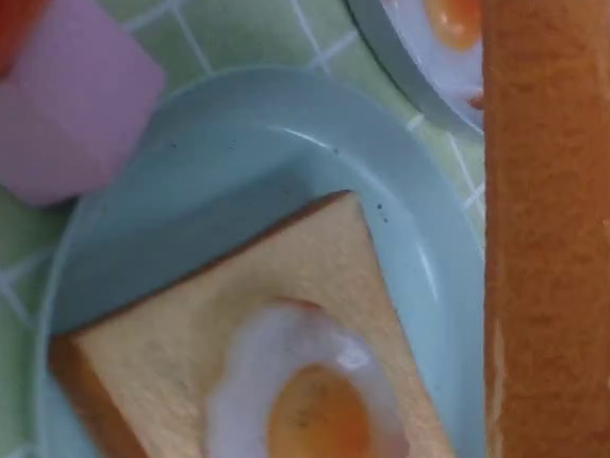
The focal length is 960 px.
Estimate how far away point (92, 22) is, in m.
0.209
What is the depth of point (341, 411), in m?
0.253
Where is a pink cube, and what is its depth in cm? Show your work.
Pixel: (48, 129)
Opposite edges: (14, 65), (118, 172)
Size in pixels = √((118 - 14)² + (172 - 65)²) = 149 px
Real size ≈ 3.3 cm
Depth = focal length · real size / size in pixels = 960 · 3.3 / 149 = 21.3 cm
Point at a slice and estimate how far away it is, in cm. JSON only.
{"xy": [138, 363], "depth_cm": 22.6}
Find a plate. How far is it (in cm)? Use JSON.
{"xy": [266, 140], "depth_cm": 28.7}
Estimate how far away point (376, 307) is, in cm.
28.1
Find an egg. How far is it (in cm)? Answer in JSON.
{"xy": [309, 448], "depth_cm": 24.5}
